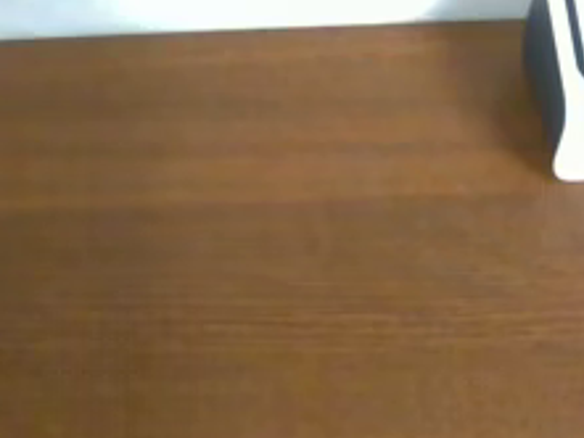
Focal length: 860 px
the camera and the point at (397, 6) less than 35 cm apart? No
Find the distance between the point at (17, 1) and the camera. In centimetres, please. 60.1 cm
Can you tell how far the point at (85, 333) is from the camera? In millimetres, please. 498 mm
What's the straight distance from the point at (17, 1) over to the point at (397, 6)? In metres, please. 0.269 m
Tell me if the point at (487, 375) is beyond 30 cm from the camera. Yes
